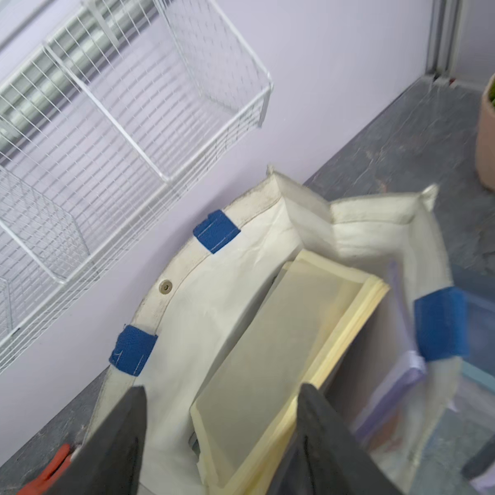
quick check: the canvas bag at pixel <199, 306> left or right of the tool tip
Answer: left
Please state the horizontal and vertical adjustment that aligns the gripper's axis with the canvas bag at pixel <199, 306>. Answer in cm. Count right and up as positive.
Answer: -1.7, -11.9
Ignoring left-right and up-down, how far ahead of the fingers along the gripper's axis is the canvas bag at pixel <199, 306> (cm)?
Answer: 19.6
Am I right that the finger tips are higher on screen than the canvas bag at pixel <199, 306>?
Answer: no
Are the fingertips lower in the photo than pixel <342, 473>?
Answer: no
